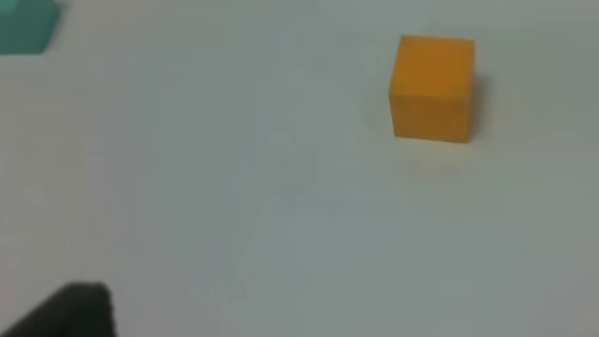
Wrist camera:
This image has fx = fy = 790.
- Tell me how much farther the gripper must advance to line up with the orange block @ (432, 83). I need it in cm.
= 27.0
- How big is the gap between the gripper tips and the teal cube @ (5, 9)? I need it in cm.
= 41.9
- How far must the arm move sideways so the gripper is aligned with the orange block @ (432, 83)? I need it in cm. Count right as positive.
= 4.2
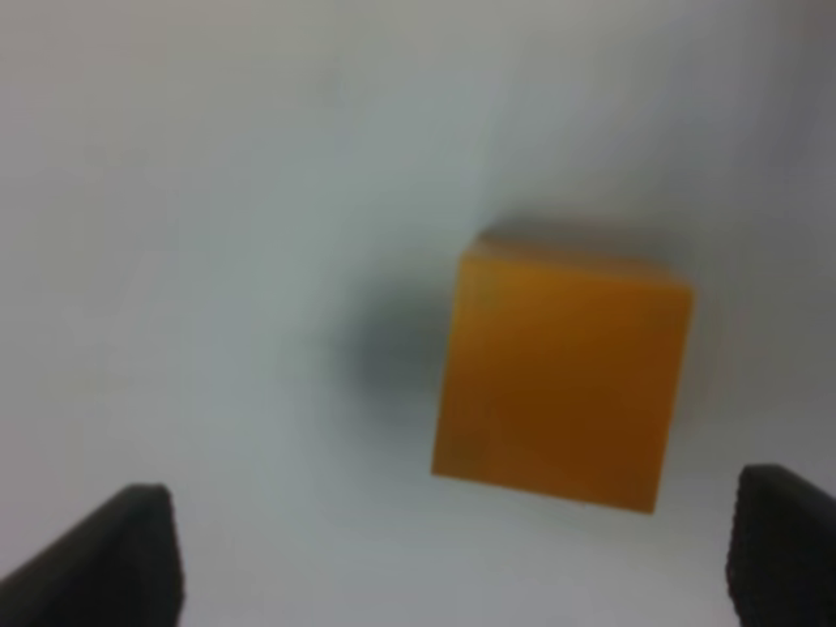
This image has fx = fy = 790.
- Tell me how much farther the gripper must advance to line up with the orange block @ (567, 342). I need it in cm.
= 2.0
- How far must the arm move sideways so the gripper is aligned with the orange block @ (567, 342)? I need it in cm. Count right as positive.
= 2.2
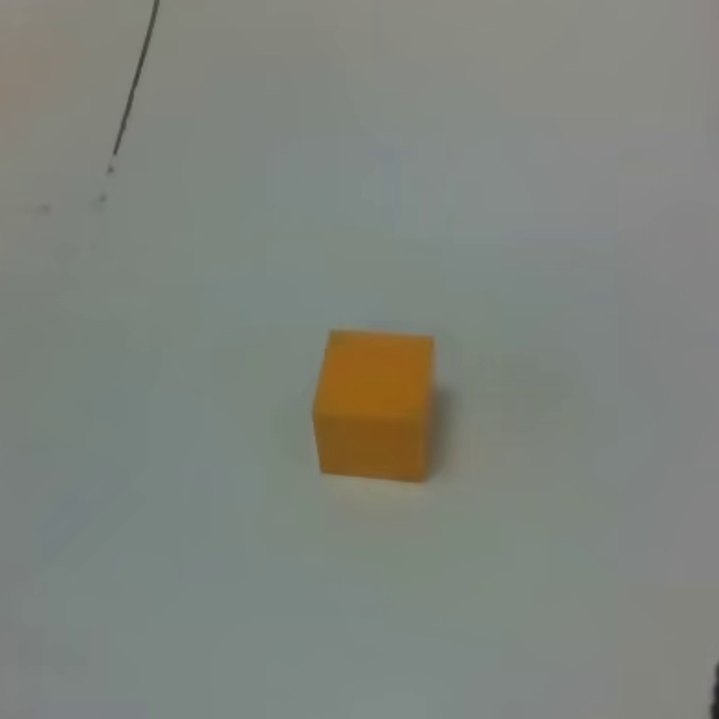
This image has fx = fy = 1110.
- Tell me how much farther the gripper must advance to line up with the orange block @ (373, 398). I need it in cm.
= 27.0
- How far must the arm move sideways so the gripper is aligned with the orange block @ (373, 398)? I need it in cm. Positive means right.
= 4.2
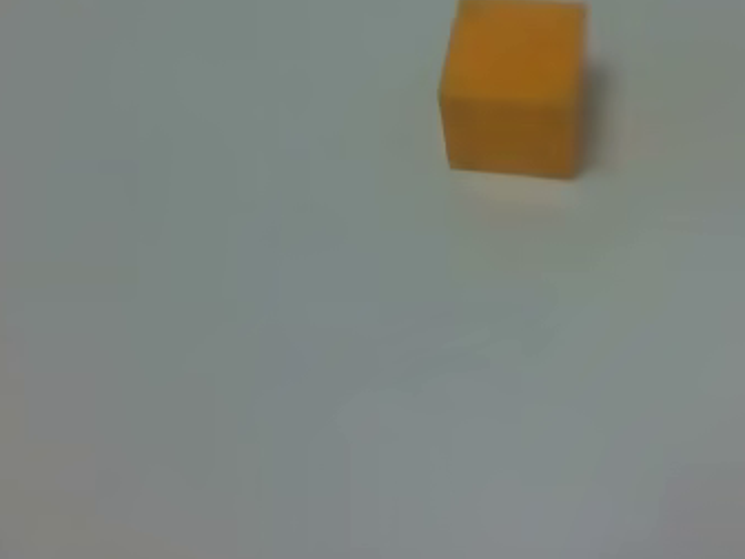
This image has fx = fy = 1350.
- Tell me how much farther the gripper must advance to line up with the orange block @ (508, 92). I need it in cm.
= 26.6
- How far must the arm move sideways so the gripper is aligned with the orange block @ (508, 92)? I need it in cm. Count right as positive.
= 4.2
